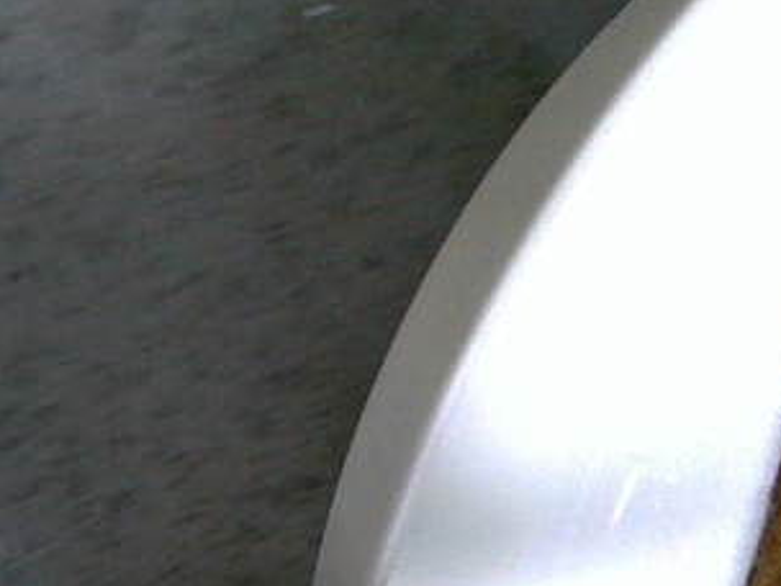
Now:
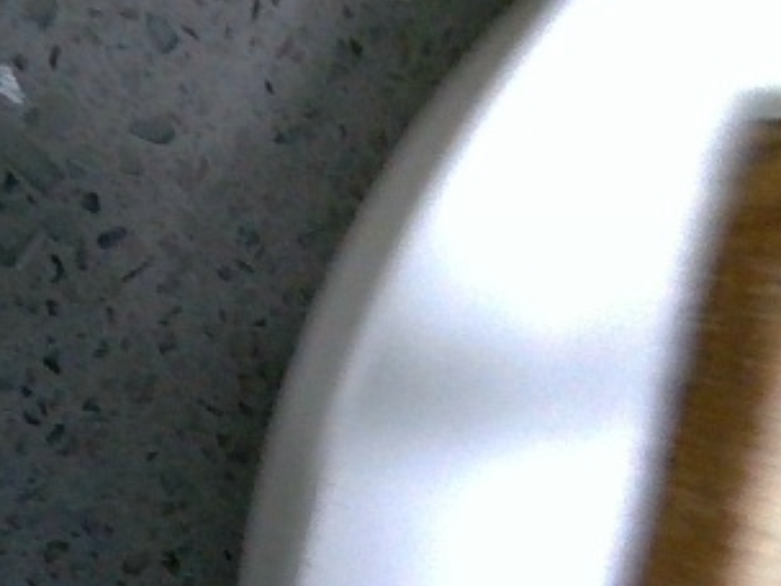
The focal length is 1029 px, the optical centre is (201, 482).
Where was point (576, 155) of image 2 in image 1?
out of view
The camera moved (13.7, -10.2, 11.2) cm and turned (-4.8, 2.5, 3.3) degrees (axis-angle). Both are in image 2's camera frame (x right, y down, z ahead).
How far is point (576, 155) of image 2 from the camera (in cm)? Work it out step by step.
Same point in image 1: out of view, so can't triangulate
Depth ≈ 10.9 cm
